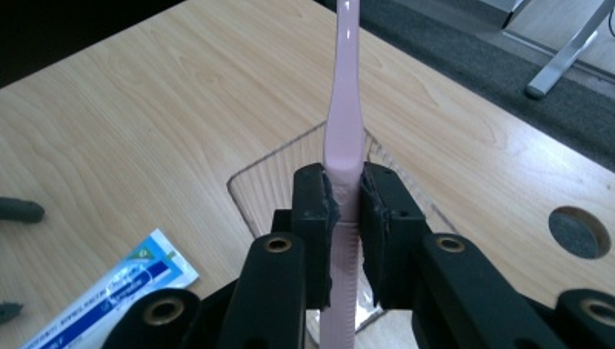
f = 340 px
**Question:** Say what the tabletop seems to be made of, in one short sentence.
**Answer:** The tabletop seems to be made of light wood or a wood-look laminate.

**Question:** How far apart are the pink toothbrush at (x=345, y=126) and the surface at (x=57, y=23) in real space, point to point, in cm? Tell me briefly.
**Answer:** The Euclidean distance from the pink toothbrush at (x=345, y=126) to the surface at (x=57, y=23) measures 68.3 centimeters.

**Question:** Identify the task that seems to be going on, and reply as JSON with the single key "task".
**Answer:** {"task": "moving a pink toothbrush with a gripper over a clear tray"}

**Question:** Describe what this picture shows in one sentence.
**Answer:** A black gripper holds a pink toothbrush upright above a clear ribbed tray on a light wood-grain table, with a blue and white toothpaste tube lying nearby.

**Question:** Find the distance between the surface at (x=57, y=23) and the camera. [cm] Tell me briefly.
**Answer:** The camera sees the surface at (x=57, y=23) at a depth of 56.6 centimeters.

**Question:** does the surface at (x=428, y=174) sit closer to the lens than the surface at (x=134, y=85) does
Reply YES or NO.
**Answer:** YES

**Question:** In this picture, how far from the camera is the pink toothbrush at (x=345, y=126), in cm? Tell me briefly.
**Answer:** The camera is separated from the pink toothbrush at (x=345, y=126) by 9.6 centimeters.

